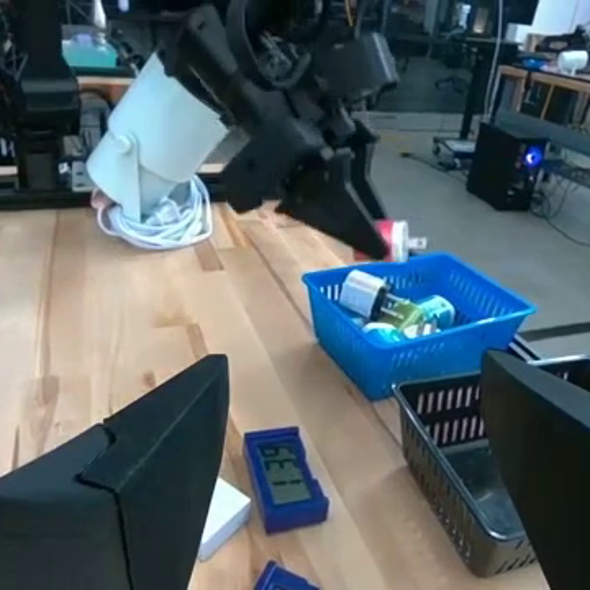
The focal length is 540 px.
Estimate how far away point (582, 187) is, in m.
3.976
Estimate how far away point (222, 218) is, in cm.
69.2
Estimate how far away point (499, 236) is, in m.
3.082
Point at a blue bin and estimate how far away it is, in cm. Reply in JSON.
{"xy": [377, 363], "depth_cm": 36.5}
